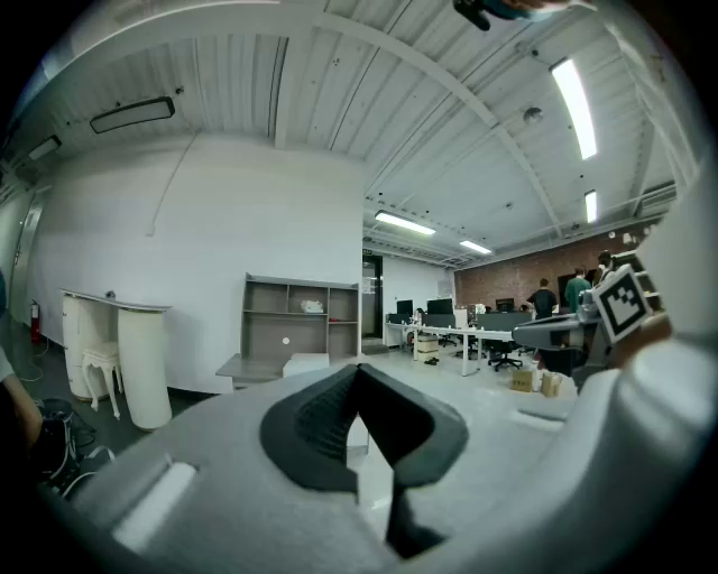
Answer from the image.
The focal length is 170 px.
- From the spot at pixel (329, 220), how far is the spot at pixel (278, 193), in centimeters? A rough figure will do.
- My estimate is 53 cm.
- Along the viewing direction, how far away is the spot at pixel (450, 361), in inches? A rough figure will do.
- 122 in.
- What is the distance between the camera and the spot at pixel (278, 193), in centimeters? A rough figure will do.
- About 134 cm from the camera.
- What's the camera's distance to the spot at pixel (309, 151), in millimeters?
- I'd estimate 1521 mm.
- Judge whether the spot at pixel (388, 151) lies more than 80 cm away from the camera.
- Yep.
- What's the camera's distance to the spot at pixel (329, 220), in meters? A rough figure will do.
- 1.51 m, roughly.
